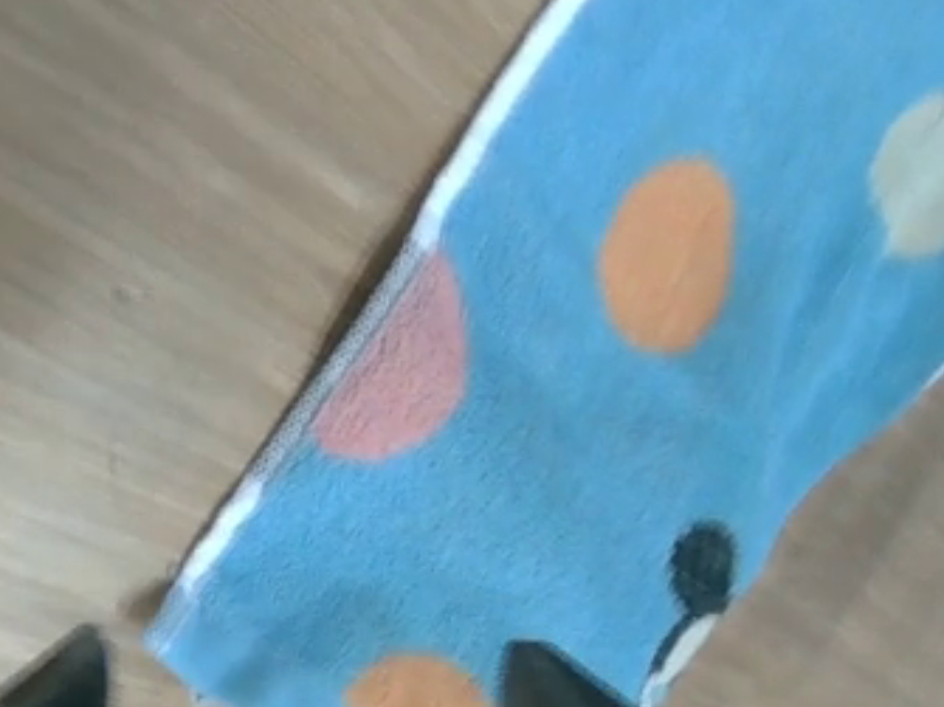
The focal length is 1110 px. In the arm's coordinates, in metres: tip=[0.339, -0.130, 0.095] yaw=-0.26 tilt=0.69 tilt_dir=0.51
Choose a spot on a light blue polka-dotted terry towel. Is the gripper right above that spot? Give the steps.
Light blue polka-dotted terry towel: pixel (838, 85)
Spot straight below the gripper: (100, 468)
Gap right in the image: about 0.194 m
Gap up in the image: about 0.066 m
Image right, in the arm's axes = (cos(yaw), sin(yaw)) = (cos(-0.26), sin(-0.26)) = (0.966, -0.257)
Image up, in the arm's axes = (-sin(yaw), cos(yaw)) = (0.257, 0.966)
Move = gap right * image right + gap up * image up = 0.194 * (0.966, -0.257) + 0.066 * (0.257, 0.966) = (0.204, 0.014) m
Target = tip + move = (0.339, -0.130) + (0.204, 0.014) = (0.543, -0.116) m
Distance to move = sqrt(0.204^2 + 0.014^2) = 0.204 m
Lined up (within 0.02 m)? 0.204 >= 0.02, so no
